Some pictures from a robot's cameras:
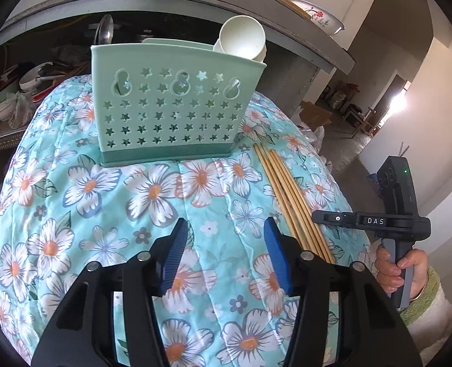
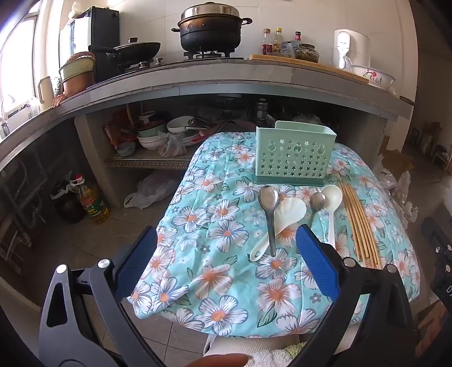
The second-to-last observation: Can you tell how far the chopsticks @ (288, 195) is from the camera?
Looks like 0.254 m.
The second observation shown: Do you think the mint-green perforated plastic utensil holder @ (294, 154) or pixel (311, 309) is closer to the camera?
Pixel (311, 309) is nearer.
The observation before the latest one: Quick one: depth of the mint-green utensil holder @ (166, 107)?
Somewhere near 0.171 m.
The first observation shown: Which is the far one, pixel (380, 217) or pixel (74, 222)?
Pixel (380, 217) is farther.
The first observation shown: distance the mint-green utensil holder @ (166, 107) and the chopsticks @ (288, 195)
Close to 0.200 m.
